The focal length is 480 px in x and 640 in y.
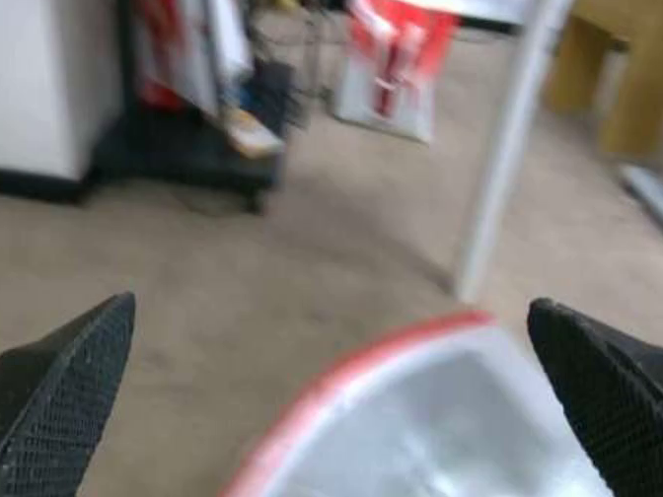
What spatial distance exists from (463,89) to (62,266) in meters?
1.58

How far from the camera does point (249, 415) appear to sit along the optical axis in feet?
2.15

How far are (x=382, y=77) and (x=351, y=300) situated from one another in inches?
27.41

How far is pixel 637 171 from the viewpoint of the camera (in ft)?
4.85

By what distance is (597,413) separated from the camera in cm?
10.1

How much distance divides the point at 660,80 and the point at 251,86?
1310 millimetres

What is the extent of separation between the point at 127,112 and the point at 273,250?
38.8 centimetres

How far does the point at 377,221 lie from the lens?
1105 mm

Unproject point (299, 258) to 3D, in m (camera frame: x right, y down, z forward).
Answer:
(-0.064, 0.017, 0.945)

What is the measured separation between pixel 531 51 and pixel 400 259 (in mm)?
383

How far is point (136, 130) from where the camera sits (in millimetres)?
1015

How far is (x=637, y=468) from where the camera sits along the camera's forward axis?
9.0 cm

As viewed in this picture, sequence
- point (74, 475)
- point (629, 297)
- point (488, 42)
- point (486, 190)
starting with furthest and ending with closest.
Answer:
1. point (488, 42)
2. point (629, 297)
3. point (486, 190)
4. point (74, 475)

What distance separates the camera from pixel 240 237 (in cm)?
96.6

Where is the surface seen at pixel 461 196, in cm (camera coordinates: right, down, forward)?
(32.9, -9.7, 126.7)

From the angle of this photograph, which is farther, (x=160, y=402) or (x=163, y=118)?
(x=163, y=118)

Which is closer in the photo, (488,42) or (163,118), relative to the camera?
(163,118)

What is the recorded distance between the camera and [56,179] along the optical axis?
3.045ft

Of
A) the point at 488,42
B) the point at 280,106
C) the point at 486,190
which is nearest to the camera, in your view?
the point at 486,190

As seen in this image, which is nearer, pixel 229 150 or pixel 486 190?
pixel 486 190

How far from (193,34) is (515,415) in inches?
33.83

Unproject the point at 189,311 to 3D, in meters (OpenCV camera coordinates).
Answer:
(-0.238, 0.080, 0.787)

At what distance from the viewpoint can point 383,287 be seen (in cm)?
92.8
